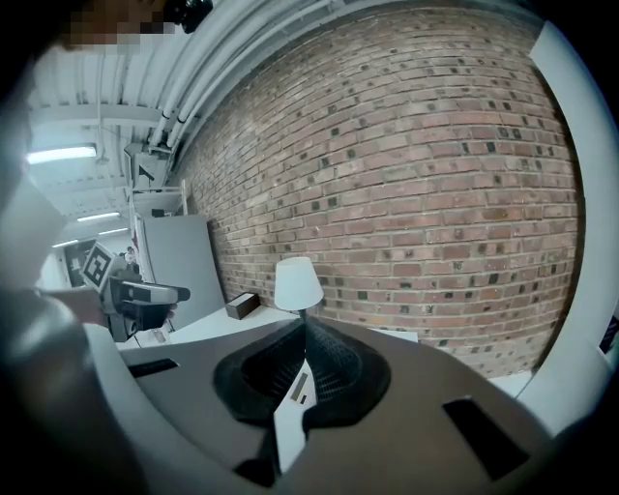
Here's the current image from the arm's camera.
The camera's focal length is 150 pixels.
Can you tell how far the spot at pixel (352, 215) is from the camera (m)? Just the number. 0.555
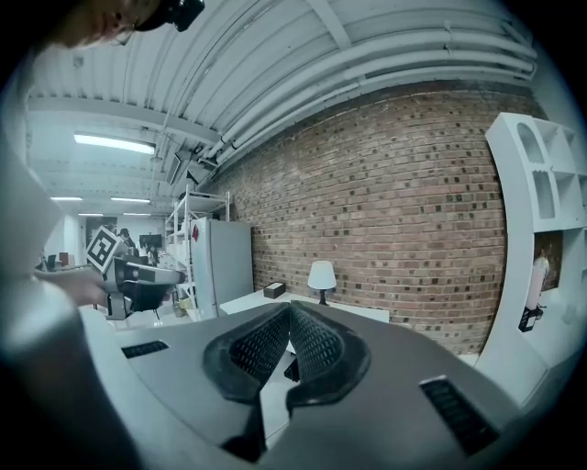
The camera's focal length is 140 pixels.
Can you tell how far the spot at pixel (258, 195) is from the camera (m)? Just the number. 1.628
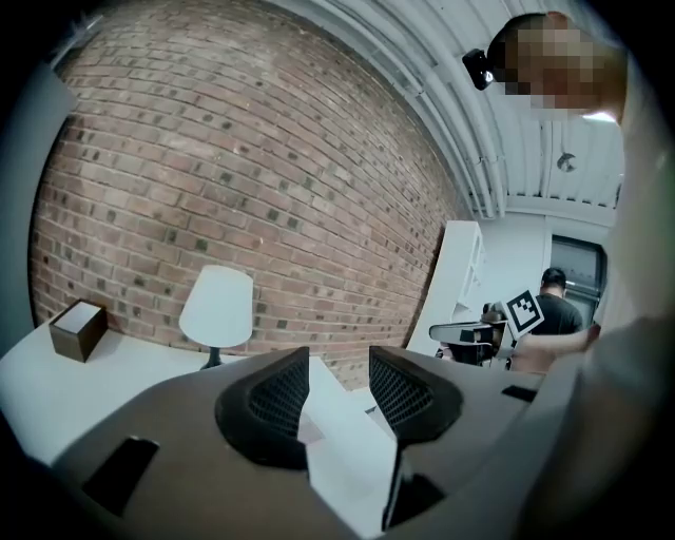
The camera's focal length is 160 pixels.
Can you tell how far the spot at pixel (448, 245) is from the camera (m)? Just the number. 1.151
